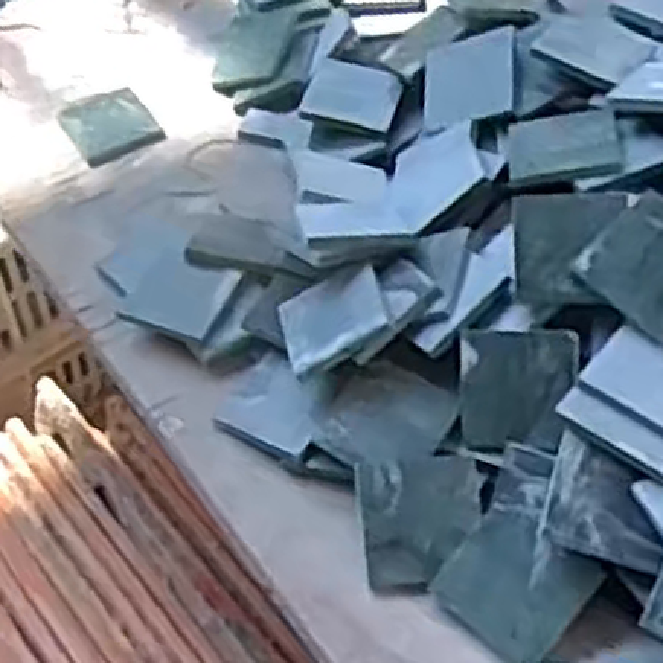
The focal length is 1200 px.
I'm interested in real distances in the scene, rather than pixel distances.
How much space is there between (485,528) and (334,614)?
0.233 feet

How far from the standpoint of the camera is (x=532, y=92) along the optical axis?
590 mm

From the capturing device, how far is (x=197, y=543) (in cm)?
66.2

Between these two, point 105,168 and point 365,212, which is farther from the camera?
point 105,168

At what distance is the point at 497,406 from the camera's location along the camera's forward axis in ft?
1.717

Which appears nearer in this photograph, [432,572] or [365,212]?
[432,572]

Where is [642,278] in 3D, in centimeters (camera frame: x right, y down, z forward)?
(12.8, -2.3, 50.9)

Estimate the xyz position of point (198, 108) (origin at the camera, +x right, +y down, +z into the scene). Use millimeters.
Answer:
(-77, -129, 688)

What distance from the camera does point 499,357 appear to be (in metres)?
0.522

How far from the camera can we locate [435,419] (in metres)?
0.533

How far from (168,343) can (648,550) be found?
0.232 m

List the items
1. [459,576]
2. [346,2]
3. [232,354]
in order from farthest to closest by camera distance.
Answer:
[346,2] → [232,354] → [459,576]

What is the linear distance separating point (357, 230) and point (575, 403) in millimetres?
129

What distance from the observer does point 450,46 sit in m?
0.617

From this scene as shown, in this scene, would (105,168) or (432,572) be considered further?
(105,168)

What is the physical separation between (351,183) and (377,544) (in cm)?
18.7

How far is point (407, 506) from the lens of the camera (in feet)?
1.684

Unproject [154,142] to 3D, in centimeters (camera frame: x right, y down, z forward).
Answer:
(-10.0, -10.7, 67.4)

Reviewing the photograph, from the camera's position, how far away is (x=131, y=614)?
2.162 ft

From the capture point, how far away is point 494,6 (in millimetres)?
623

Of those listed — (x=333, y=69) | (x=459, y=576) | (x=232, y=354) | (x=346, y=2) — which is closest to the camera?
(x=459, y=576)

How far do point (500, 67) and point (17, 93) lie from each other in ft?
0.931

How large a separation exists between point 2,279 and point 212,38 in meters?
0.303
